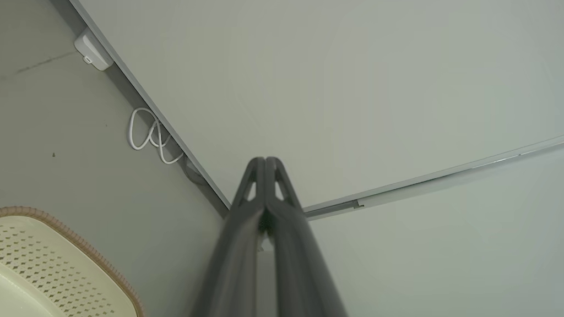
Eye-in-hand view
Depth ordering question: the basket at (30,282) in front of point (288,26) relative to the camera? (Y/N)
Y
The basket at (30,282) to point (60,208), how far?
My estimate is 14.4 centimetres.
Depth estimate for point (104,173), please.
That's 60.4 centimetres.
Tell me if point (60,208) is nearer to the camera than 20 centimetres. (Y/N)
N
